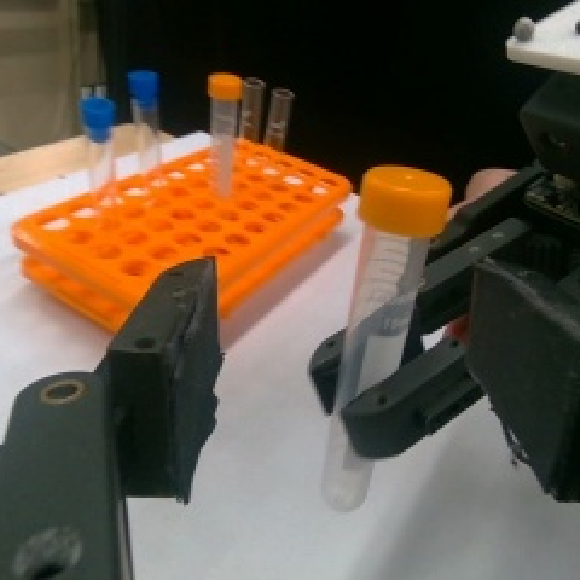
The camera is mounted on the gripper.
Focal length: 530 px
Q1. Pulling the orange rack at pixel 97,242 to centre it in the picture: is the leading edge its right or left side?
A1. right

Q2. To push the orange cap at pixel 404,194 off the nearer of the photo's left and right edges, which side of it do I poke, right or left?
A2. left

